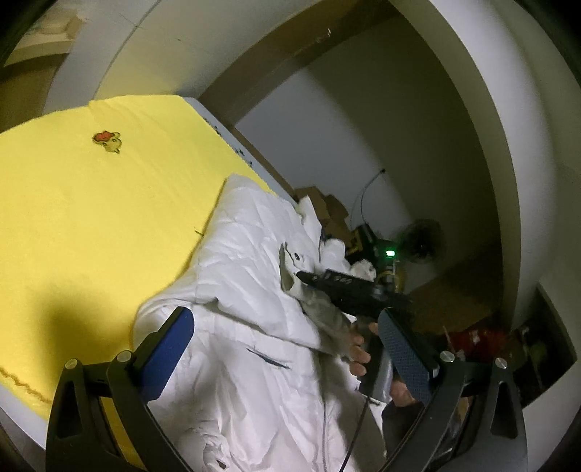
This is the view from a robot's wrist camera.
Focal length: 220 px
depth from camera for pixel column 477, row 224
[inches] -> roughly 69.8 inches
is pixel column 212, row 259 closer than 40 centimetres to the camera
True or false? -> true
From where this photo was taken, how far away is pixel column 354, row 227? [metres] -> roughly 1.999 metres
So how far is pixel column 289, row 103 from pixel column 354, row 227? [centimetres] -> roughly 122.5 centimetres
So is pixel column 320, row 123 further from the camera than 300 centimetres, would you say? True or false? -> false
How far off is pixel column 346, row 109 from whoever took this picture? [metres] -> roughly 1.469 metres
